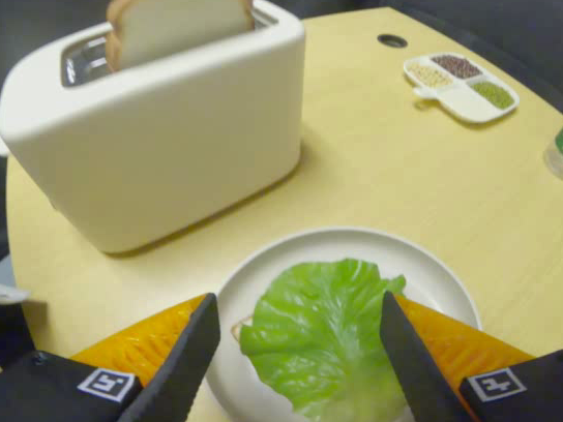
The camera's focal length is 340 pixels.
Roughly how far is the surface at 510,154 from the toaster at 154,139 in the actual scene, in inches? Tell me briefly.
Measured point to point, the surface at 510,154 and the toaster at 154,139 are 15.7 inches apart.

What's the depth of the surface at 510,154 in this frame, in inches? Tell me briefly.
The depth of the surface at 510,154 is 13.8 inches.

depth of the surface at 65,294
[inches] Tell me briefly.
In this image, the depth of the surface at 65,294 is roughly 10.1 inches.

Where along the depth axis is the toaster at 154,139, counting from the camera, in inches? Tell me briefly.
Relative to the camera, the toaster at 154,139 sits at a depth of 7.4 inches.

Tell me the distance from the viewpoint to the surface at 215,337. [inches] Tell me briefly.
The estimated depth of the surface at 215,337 from the camera is 5.6 inches.

